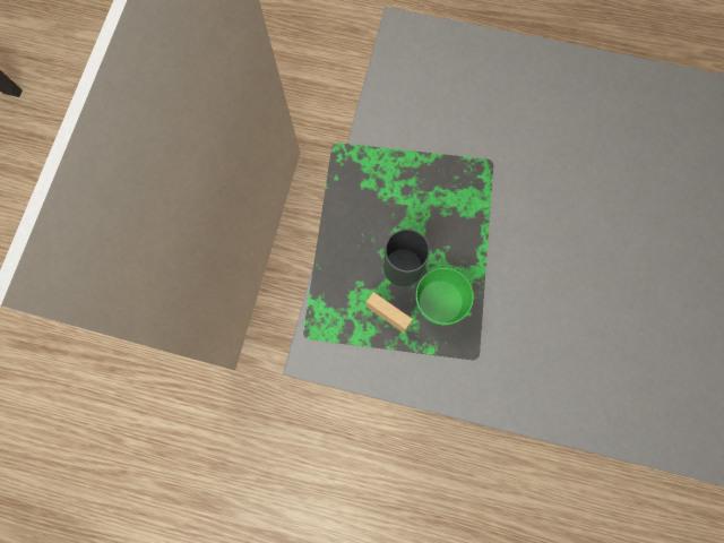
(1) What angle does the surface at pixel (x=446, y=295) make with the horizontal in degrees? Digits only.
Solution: 0
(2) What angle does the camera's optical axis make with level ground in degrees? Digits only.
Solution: 76
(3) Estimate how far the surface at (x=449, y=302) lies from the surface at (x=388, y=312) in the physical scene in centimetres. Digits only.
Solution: 13.7
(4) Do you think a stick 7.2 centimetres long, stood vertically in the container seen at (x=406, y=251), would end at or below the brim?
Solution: Yes.
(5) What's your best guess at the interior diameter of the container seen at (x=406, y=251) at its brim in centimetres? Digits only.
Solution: 7.7
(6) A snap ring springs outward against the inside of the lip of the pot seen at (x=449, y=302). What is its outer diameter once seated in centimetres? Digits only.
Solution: 10.6
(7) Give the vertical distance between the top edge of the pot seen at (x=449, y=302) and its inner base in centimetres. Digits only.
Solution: 5.8
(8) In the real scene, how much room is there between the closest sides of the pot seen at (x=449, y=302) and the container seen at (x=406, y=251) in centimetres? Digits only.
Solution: 0.9
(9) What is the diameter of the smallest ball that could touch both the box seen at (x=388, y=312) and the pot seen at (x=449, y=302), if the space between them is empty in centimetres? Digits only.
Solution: 2.1
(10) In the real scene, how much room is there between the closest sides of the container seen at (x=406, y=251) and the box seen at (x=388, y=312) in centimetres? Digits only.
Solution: 4.7
